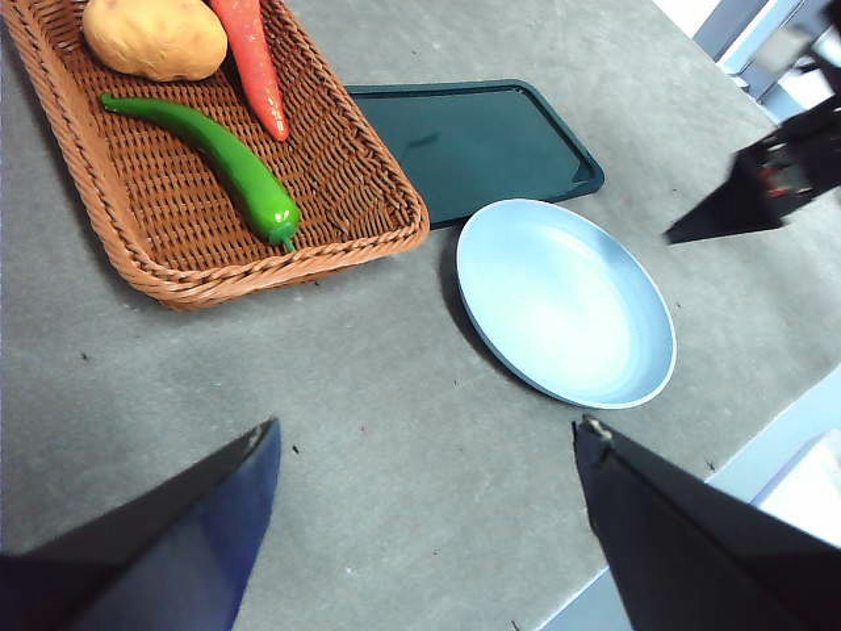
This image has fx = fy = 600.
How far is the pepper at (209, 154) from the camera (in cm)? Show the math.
Actual span ≈ 14.0 cm
Endpoints: (140, 97), (299, 228)
Span in the image = √((299 - 140)² + (228 - 97)²) = 206 px
Depth = focal length × actual span / span in the image = 600 × 14.0 / 206 = 40.8 cm
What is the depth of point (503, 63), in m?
0.684
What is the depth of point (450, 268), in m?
0.468
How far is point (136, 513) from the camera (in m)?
0.088
